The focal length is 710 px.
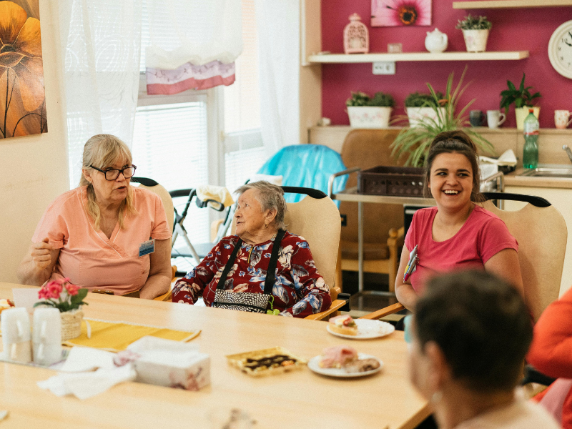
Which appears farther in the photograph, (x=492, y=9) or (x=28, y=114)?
(x=492, y=9)

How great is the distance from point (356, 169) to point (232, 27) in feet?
3.85

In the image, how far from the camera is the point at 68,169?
10.4 feet

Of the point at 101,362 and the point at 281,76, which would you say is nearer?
the point at 101,362

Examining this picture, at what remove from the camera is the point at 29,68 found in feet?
9.50

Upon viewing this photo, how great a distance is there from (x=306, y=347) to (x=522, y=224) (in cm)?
110

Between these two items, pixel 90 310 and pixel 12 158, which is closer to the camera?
pixel 90 310

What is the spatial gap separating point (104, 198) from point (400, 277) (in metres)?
1.16

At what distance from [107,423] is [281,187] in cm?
162

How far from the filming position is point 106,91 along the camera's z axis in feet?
10.5

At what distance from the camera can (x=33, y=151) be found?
3.00 metres

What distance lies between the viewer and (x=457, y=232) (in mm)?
2487

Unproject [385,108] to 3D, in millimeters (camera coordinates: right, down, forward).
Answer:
(704, -750, 5053)

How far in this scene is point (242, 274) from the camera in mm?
2794

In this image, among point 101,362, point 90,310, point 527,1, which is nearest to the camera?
point 101,362

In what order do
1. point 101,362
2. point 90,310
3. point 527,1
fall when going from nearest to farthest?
point 101,362
point 90,310
point 527,1

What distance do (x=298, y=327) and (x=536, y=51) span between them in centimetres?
338

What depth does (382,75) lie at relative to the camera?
521cm

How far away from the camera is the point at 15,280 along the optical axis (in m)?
2.96

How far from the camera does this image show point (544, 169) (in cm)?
459

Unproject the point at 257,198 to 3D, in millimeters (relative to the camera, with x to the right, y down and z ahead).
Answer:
(-111, -63, 2799)

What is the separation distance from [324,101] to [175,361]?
402cm

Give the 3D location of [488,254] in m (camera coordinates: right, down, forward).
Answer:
(0.67, 0.13, 2.37)
